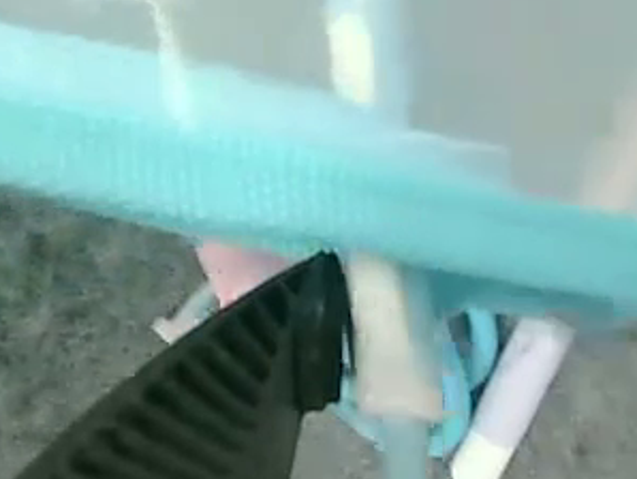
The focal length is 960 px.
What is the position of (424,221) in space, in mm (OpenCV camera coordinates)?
(13, -2, 119)

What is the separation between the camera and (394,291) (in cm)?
12.8

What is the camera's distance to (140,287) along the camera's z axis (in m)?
0.229

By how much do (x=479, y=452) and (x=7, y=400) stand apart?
0.111 metres

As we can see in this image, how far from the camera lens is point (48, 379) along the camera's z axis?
0.785 feet

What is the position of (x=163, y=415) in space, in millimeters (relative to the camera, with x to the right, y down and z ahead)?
(-15, 18, 103)

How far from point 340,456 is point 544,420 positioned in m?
0.049

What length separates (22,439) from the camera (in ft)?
0.805

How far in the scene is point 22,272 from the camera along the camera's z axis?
0.231m

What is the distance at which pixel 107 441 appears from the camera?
99 millimetres

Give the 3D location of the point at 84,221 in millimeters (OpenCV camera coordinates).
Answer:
(-52, -4, 225)

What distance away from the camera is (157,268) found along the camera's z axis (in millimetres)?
226

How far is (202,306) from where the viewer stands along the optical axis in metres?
0.227

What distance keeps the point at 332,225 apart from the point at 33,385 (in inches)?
5.60

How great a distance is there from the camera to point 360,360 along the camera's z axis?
128mm
